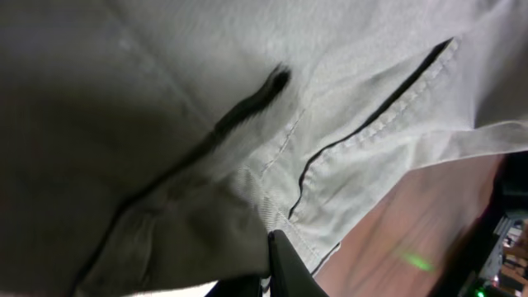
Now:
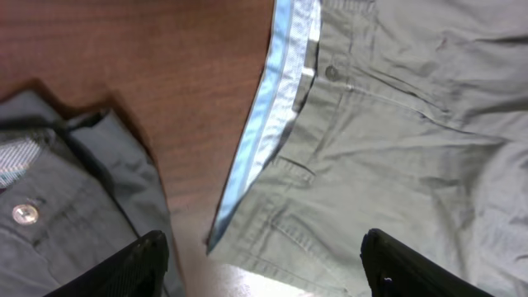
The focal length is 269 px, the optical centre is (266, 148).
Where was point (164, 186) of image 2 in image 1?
out of view
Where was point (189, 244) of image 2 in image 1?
out of view
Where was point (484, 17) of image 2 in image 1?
out of view
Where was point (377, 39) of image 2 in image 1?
out of view
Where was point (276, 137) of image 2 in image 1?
out of view
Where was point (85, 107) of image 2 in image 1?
out of view
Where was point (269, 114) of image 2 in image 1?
out of view
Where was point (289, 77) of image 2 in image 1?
out of view
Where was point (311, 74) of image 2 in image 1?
out of view
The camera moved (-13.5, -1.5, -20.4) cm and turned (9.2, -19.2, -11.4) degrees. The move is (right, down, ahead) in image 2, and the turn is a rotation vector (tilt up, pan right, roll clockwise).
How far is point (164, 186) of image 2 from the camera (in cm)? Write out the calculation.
Same point in image 1: out of view, so can't triangulate
Estimated depth ≈ 27.4 cm
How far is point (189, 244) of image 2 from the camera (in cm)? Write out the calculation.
Same point in image 1: out of view, so can't triangulate
Estimated depth ≈ 28.7 cm
